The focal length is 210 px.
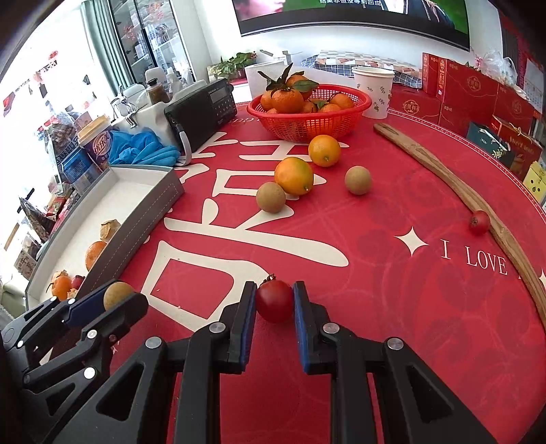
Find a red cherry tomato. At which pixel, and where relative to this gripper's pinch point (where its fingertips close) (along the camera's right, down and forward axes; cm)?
(275, 301), offset (-0.1, -0.1, -2.3)

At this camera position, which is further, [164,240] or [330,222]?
[164,240]

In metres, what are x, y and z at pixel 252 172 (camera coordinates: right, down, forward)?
(-0.025, -0.068, 0.226)

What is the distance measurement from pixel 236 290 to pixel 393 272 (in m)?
0.11

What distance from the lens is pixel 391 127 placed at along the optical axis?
0.777 feet

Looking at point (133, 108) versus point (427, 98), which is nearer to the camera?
point (133, 108)

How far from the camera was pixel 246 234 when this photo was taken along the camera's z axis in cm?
17.1

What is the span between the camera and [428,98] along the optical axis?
2.523 ft

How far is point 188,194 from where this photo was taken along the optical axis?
224 millimetres

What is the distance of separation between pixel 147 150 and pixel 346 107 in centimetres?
29.6

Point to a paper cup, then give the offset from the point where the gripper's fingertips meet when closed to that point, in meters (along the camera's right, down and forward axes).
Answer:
(374, 91), offset (0.148, -0.251, 0.108)

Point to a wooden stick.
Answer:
[454, 184]

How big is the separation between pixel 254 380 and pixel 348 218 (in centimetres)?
13.5

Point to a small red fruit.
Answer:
(479,222)

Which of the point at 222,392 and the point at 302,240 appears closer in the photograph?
the point at 222,392

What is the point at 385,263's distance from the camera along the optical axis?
0.432 feet

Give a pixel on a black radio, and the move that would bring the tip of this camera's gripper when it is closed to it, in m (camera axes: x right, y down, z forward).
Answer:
(201,113), offset (-0.117, -0.227, 0.151)

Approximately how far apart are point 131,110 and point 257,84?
22.5 centimetres

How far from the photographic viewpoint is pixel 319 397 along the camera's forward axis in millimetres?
88

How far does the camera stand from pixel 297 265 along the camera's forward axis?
0.14 metres

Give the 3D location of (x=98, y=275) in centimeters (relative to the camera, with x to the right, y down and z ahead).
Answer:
(-16.0, 3.7, 13.8)

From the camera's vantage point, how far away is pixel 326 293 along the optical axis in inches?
5.02
